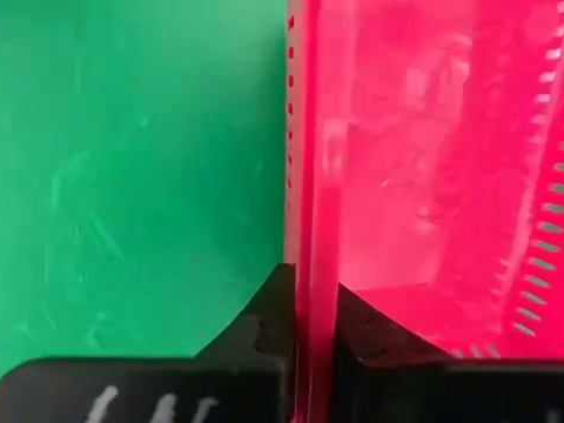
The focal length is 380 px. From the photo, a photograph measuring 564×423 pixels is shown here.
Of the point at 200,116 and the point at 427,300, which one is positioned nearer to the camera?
the point at 200,116

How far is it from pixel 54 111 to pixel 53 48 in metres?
0.02

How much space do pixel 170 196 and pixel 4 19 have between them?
0.265 feet

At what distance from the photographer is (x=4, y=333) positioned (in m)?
0.14

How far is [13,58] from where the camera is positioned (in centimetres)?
12.3

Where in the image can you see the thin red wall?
[304, 212]

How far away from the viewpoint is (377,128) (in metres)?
0.14

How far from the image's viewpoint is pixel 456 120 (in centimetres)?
14.4

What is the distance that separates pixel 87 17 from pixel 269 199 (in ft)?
0.29

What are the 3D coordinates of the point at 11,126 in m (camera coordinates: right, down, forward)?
(-0.096, -0.030, 0.128)

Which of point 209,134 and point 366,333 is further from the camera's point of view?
point 209,134

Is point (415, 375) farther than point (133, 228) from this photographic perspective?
No

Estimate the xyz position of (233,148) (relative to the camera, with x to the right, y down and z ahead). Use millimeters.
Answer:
(-18, -23, 137)

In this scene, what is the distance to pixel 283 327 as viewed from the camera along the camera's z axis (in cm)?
6.7

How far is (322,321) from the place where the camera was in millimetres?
70

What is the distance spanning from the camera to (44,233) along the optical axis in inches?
5.39

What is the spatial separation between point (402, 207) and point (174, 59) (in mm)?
100

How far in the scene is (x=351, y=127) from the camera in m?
0.14
